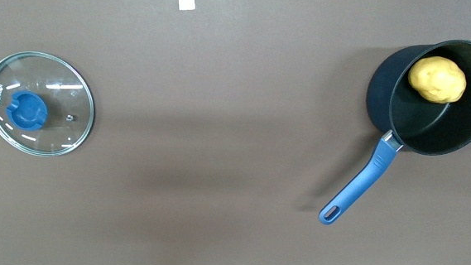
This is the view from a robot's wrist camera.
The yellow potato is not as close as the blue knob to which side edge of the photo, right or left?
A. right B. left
B
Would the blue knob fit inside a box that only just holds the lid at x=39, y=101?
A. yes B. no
A
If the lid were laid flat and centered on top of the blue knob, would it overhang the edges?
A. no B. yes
B
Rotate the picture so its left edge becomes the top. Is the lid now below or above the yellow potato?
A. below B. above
B
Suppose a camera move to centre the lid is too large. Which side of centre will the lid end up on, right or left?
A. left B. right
B
